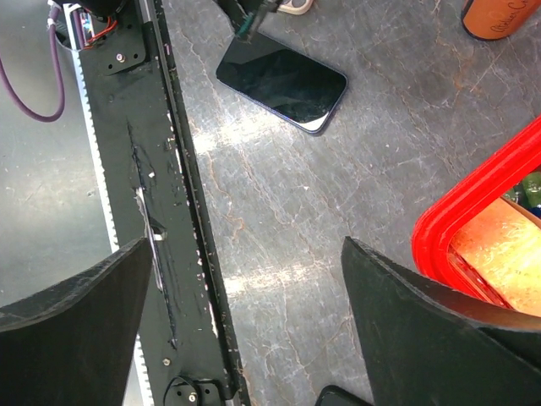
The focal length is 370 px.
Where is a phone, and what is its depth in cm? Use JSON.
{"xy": [269, 72], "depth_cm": 41.4}
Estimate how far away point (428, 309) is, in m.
0.079
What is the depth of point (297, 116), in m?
0.405
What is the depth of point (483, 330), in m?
0.061
